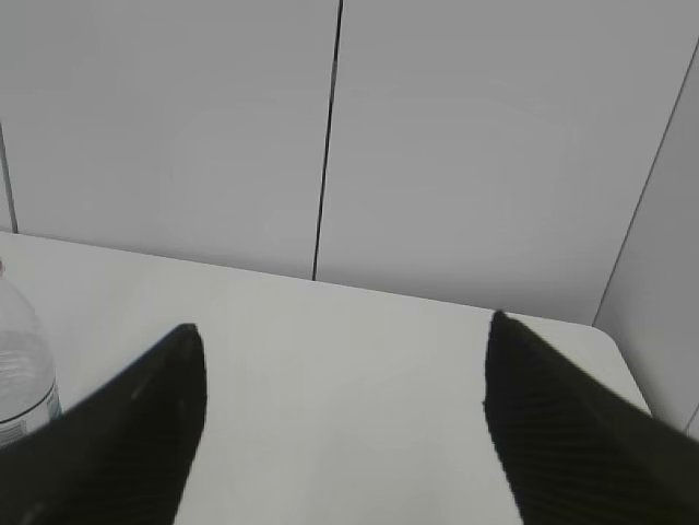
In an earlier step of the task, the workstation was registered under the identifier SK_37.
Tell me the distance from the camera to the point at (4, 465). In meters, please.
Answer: 0.069 m
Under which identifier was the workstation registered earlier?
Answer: The workstation was registered under the identifier SK_37.
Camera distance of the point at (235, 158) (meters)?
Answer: 0.644 m
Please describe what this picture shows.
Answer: The picture shows a white tabletop against pale panelled walls, with part of a clear bottle at the left edge and two dark, blurred gripper fingers in the foreground.
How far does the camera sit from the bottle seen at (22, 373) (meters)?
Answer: 0.321 m
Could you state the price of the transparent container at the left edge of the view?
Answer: Its price cannot be determined.
